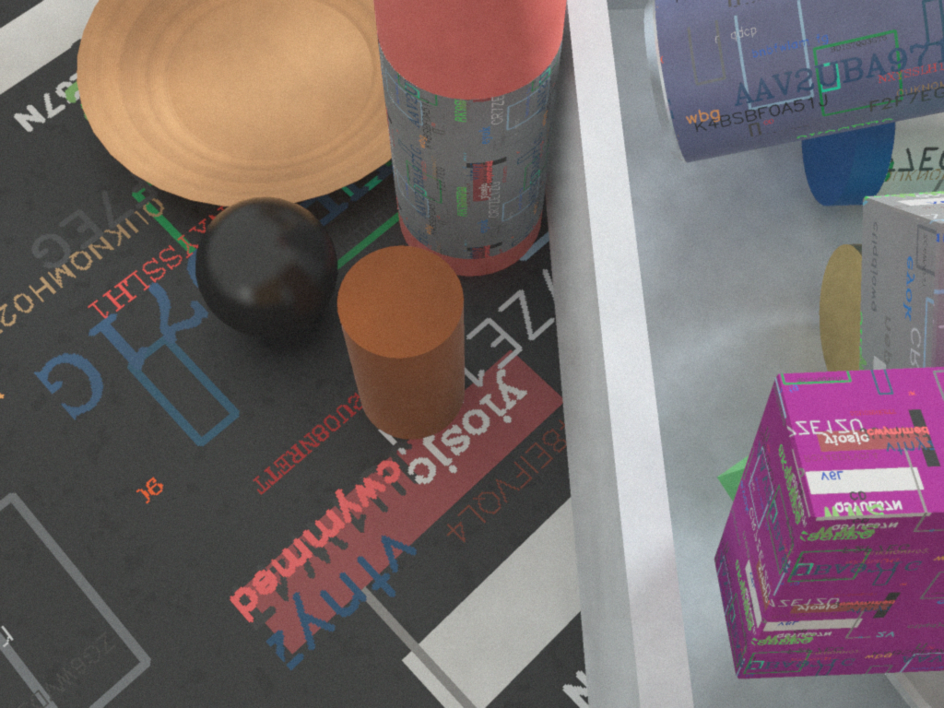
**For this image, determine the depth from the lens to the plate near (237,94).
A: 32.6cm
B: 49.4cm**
B

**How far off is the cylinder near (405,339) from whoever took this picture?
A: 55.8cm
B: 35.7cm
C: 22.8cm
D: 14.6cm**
B

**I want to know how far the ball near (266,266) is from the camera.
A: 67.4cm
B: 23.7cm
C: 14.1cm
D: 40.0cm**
D

